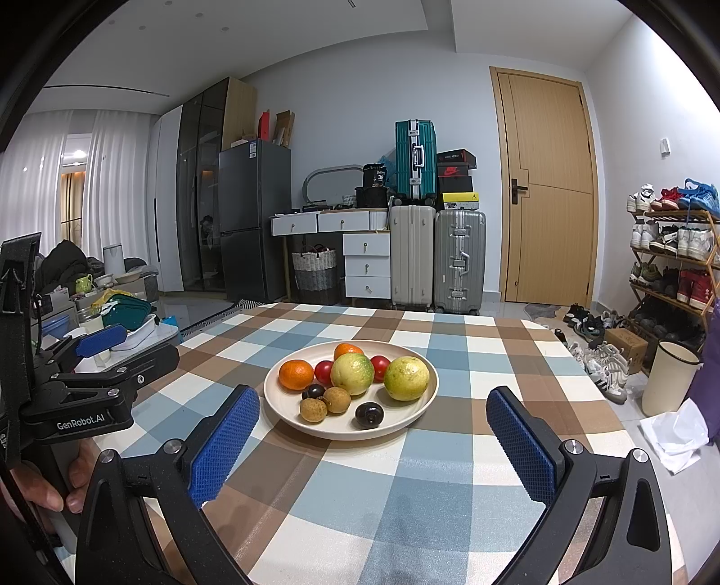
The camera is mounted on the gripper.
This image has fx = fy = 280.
<question>Judging by the image, how wide do you think the orange seen at (296, 375) is?</question>
<answer>~42 mm</answer>
<question>Between the table stand suitcases seen at (437, 261) and the dark plum seen at (370, 415), how far is it?</question>
<answer>~1698 mm</answer>
